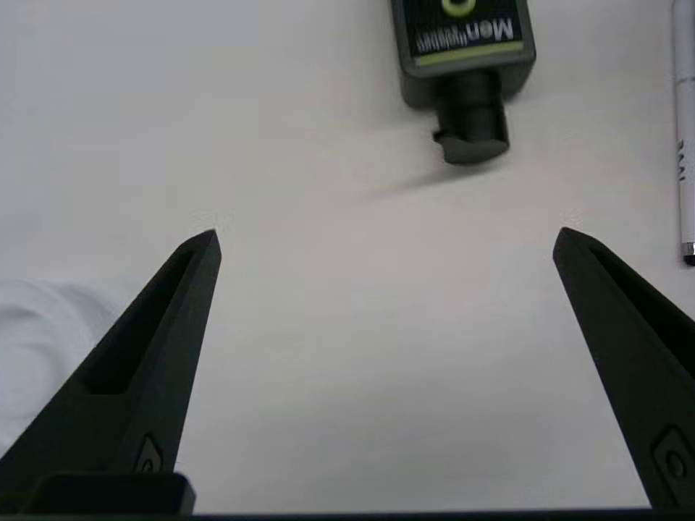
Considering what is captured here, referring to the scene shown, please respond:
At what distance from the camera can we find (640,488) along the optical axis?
0.702 feet

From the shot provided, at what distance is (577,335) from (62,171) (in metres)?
0.30

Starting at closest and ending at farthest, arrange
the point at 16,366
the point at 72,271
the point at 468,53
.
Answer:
the point at 468,53 → the point at 16,366 → the point at 72,271

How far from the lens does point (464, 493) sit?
8.84 inches

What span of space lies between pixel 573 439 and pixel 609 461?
0.02m

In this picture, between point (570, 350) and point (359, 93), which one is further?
point (359, 93)

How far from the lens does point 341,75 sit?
0.26 m

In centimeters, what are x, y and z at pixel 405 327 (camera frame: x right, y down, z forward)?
(3.0, 3.5, 24.0)

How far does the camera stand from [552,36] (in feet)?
0.82

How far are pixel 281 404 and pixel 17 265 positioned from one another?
0.580 ft

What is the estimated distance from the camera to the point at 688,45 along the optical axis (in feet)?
0.79

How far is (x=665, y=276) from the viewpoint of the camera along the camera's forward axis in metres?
0.23

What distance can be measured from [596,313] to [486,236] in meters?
0.14

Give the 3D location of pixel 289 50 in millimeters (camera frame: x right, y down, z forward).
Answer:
(-33, -121, 271)

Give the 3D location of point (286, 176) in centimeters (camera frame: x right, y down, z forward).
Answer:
(-3.4, -4.7, 26.0)

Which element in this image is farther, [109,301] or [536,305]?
[109,301]

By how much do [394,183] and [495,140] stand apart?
5.8cm

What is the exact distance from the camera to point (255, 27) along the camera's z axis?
0.905 feet

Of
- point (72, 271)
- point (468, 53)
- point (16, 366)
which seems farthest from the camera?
point (72, 271)

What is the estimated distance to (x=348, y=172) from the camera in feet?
0.84

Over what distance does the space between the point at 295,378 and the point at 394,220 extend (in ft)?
0.32

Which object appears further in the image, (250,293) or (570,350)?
(250,293)

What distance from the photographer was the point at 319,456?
0.776 feet
